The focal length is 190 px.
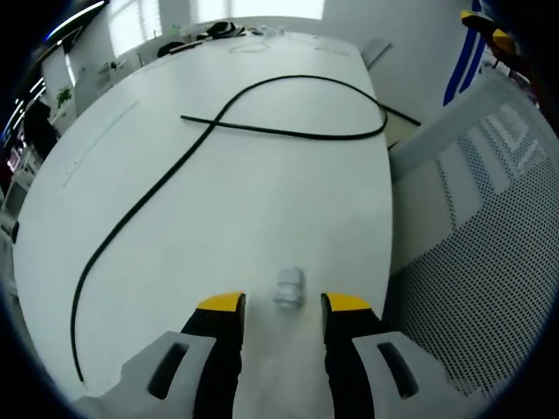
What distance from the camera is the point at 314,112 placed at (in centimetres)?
28.5

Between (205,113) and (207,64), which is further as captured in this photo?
(207,64)

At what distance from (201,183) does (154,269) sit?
110mm

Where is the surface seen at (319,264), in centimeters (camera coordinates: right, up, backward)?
(3.4, -5.1, -16.3)

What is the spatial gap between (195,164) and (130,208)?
0.105 m

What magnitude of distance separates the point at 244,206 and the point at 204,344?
14.5 centimetres

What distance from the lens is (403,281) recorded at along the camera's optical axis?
153 millimetres

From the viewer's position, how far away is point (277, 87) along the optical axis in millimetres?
329

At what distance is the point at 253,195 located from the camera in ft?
0.638

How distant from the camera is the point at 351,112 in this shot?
0.986 feet

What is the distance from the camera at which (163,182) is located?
19.5 centimetres

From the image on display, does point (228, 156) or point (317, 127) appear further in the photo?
point (317, 127)

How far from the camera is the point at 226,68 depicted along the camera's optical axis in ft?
1.321

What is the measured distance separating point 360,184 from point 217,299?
19.8cm

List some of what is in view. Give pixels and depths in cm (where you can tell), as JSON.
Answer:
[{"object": "small white cable gland", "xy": [288, 289]}, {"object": "white desk", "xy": [219, 227], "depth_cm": 17.4}]

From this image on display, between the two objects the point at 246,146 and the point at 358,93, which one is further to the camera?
the point at 358,93

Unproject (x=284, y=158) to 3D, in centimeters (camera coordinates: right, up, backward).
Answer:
(0.2, 6.4, -22.3)

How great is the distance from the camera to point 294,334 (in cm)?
13.1
